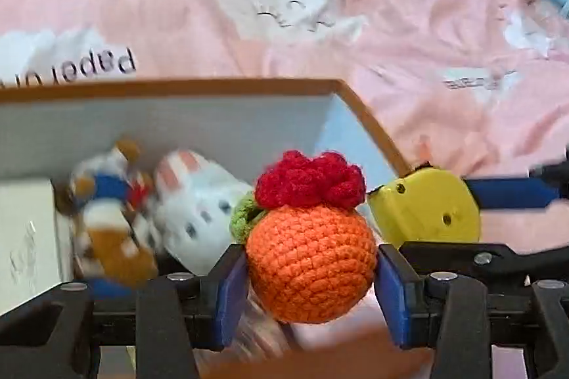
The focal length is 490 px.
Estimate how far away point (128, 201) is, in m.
0.298
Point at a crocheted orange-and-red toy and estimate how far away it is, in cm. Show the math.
Pixel: (313, 247)
Endpoints: (310, 159), (310, 323)
Size in pixels = 323 - 159 = 164 px
True size ≈ 4.4 cm
Distance from the camera = focal length * true size / size in pixels = 490 * 4.4 / 164 = 13.1 cm
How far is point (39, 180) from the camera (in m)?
0.310
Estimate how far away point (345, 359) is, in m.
0.227
